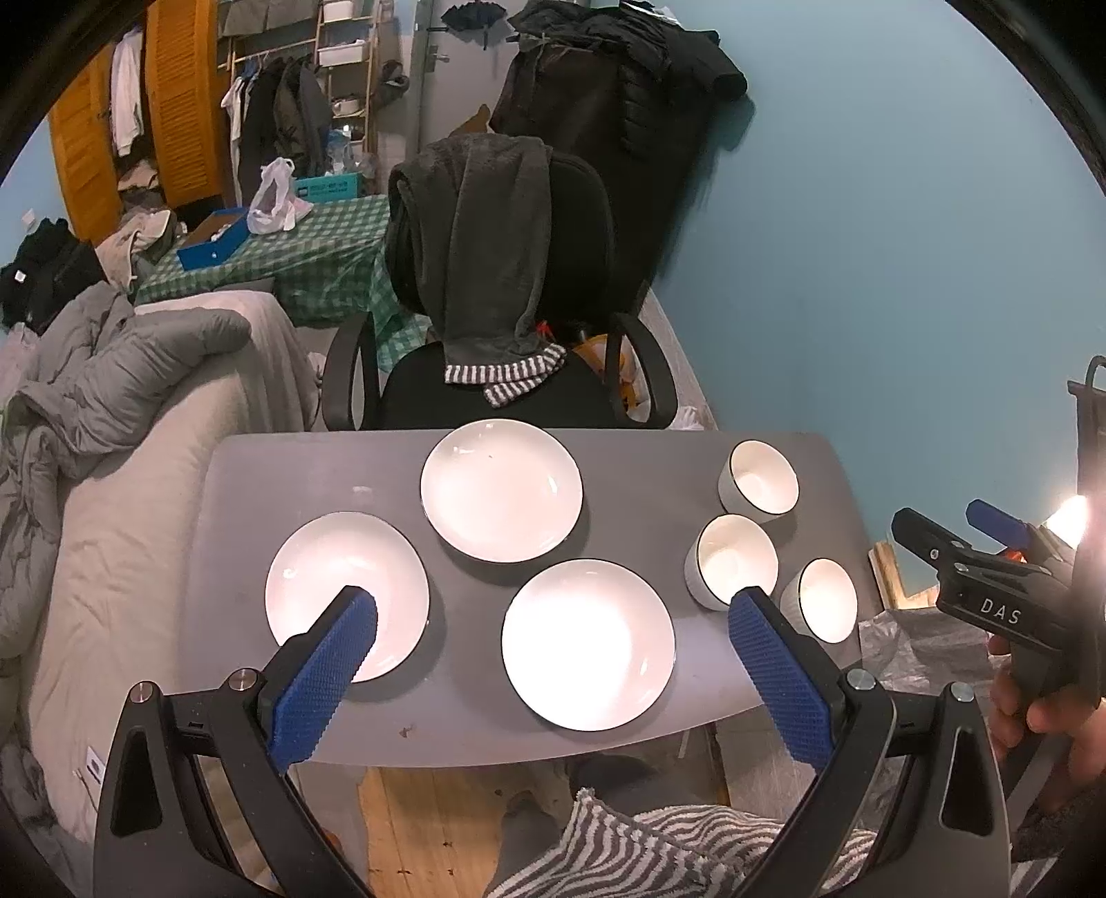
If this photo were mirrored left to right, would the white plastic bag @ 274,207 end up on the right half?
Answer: yes
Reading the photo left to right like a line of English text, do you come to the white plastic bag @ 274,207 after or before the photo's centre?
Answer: before
